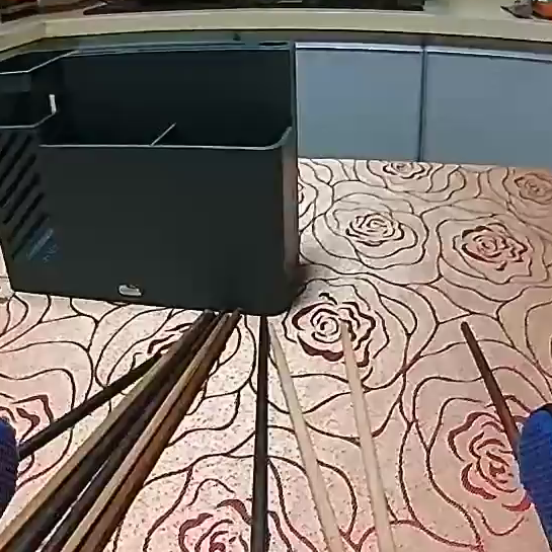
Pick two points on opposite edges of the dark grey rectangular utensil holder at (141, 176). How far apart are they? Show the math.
Real size ≈ 16.8 cm
Edge pixels: (131, 48), (137, 300)
Size in the image = √((137 − 131)² + (300 − 48)²) = 252 px
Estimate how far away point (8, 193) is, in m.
0.40
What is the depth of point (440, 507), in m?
0.26
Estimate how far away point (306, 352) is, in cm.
36.6
